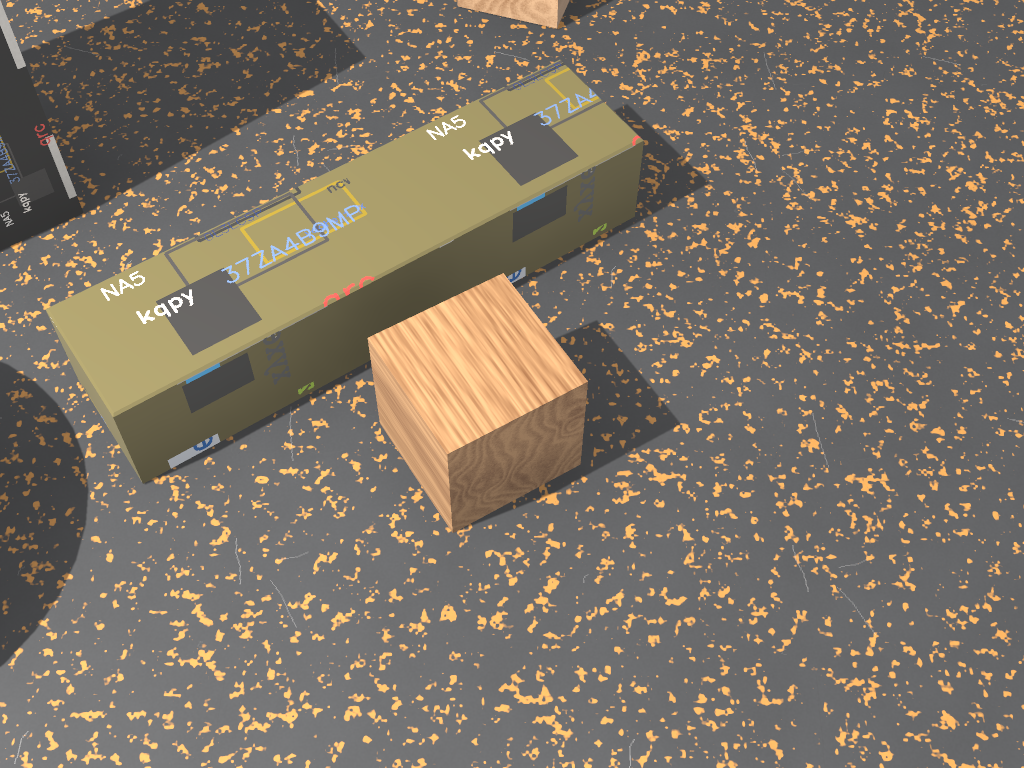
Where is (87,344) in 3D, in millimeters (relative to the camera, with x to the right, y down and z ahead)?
(-123, -11, 388)

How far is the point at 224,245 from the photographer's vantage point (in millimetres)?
409

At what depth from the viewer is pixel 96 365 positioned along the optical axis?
15.12 inches

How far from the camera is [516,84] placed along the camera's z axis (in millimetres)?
449

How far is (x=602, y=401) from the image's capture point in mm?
424

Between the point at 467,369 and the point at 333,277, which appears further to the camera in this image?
the point at 333,277

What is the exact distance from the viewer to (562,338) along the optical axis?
17.25 inches

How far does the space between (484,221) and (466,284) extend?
0.087 feet

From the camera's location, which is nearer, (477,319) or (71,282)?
(477,319)

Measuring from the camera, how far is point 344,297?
400 millimetres

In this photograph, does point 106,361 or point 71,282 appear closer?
point 106,361

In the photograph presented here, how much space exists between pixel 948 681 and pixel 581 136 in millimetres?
201

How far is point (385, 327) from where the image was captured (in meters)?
0.424

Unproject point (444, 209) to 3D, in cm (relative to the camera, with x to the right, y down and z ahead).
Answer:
(-2.1, -5.4, 41.8)

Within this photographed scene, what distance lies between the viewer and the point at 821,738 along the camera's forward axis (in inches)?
14.31

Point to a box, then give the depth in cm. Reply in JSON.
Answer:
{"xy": [345, 265], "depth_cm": 40.5}

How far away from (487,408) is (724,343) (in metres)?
0.104

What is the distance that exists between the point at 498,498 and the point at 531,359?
46mm
